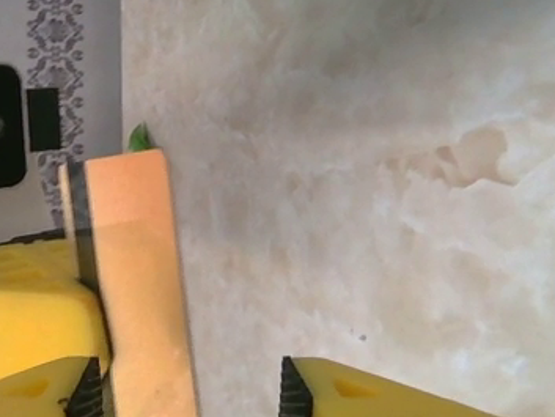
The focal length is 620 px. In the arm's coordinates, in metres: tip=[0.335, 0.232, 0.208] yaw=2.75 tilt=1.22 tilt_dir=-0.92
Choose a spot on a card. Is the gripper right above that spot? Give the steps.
Card: at (153, 320)
Going straight down, the gripper lands: right of the image
Error right in the image ~ -0.031 m
Error up in the image ~ 0.004 m
Image right, in the arm's axes = (cos(yaw), sin(yaw)) = (cos(2.75), sin(2.75)) = (-0.924, 0.382)
Image up, in the arm's axes = (-sin(yaw), cos(yaw)) = (-0.382, -0.924)
Move = error right * image right + error up * image up = -0.031 * (-0.924, 0.382) + 0.004 * (-0.382, -0.924) = (0.027, -0.016) m
Goal = tip + move = (0.335, 0.232) + (0.027, -0.016) = (0.362, 0.216) m
Length of the move = sqrt(0.027**2 + (-0.016)**2) = 0.031 m
Lined up (within 0.02 m)? 0.031 >= 0.02, so no
